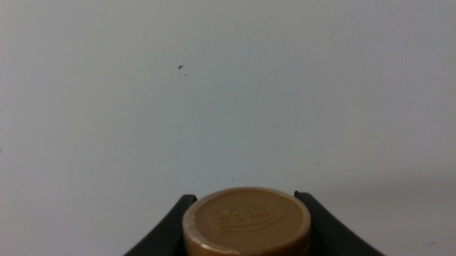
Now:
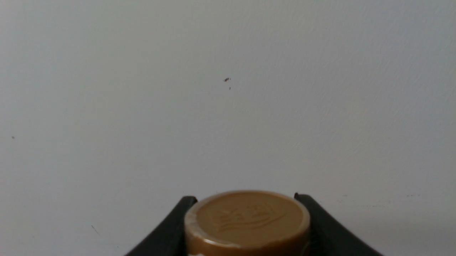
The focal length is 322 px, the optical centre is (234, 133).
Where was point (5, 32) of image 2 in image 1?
out of view
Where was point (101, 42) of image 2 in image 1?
[53, 48]
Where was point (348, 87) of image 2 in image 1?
[299, 57]
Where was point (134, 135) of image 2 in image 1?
[107, 133]
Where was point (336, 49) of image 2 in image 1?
[279, 19]
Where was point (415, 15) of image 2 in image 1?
out of view
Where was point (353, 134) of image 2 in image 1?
[314, 103]
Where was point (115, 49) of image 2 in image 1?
[68, 52]
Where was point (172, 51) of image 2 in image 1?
[121, 45]
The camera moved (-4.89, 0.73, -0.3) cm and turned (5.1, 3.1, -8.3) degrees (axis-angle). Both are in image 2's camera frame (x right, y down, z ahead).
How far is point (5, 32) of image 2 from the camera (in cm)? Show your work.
Same point in image 1: out of view, so can't triangulate
Estimated depth ≈ 32.0 cm
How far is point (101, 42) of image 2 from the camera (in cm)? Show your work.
Same point in image 1: (53, 48)
Lens distortion: small
Without the rotation = (53, 48) rotated by (-5.1, -3.1, 8.3) degrees = (46, 49)
Disparity in x = 46 - 101 = -55 px
Pixels from centre = 46 - 234 = -188 px
Depth = (focal length × move right - pixels from centre × move ahead) / disparity = (322 × (-4.89) - (-188) × (-0.3)) / (-55) = (-1574.58 - 56.4) / (-55) = -1630.98 / (-55) = 29.7 cm
